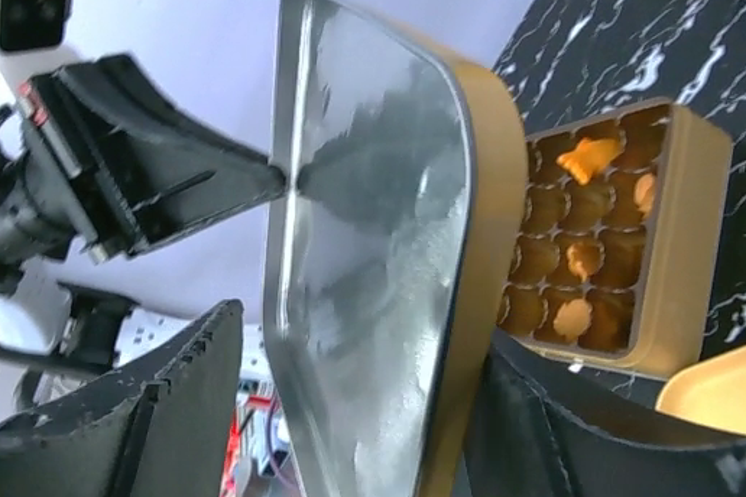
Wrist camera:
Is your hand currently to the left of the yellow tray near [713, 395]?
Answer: yep
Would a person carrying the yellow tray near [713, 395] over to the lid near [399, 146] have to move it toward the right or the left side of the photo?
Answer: left
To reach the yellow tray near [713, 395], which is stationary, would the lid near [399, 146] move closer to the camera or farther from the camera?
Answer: farther
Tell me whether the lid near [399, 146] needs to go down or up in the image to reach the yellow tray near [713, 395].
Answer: down
